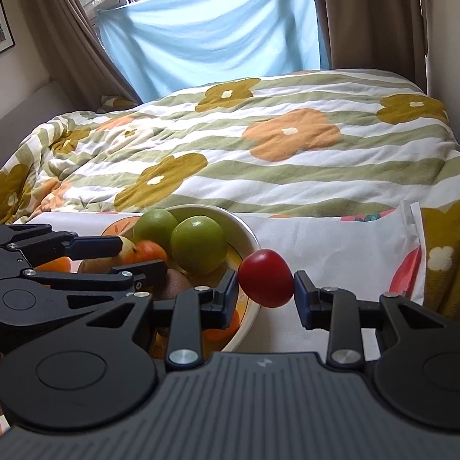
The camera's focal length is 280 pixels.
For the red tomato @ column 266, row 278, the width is 26 mm.
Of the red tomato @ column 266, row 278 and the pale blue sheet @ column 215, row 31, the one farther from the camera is the pale blue sheet.
